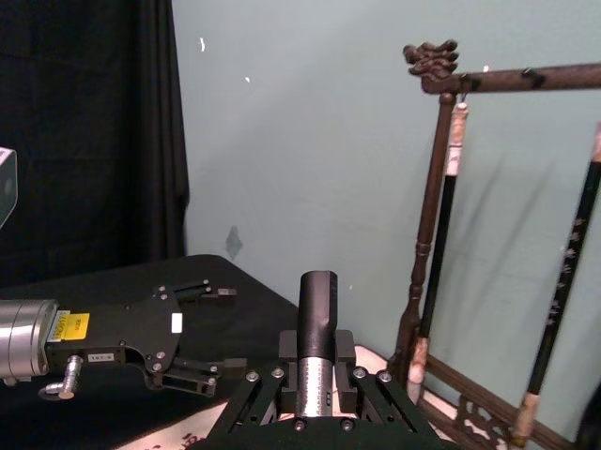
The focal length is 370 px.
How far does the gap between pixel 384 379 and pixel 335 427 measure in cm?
3.8

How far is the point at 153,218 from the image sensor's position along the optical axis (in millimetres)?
894

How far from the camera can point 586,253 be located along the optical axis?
307 millimetres

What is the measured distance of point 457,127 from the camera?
0.830 feet

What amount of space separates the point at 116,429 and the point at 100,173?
65.6 centimetres

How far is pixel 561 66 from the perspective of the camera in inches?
8.49

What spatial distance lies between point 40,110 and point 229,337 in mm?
630

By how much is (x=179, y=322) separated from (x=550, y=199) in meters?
0.337

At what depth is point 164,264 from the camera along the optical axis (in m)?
0.773

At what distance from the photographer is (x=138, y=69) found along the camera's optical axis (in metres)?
0.838

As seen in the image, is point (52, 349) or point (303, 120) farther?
point (303, 120)

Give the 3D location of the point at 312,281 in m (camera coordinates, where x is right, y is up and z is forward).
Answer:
(0.006, -0.026, 0.171)

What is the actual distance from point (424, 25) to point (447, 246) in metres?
0.239

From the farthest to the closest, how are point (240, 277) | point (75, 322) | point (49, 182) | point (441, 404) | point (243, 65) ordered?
point (49, 182)
point (240, 277)
point (243, 65)
point (441, 404)
point (75, 322)

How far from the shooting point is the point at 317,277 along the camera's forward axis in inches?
6.76

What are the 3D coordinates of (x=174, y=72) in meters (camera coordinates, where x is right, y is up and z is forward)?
(-0.287, 0.353, 0.849)

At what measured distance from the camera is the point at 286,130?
1.956ft

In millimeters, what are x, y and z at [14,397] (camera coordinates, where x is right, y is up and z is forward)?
(-306, -187, 396)

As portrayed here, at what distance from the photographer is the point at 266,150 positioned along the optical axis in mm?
647

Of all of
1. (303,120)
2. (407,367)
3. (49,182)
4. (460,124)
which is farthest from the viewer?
(49,182)

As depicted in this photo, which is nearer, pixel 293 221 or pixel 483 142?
pixel 483 142

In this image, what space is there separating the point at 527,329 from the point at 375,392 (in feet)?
0.947

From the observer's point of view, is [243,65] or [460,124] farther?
[243,65]
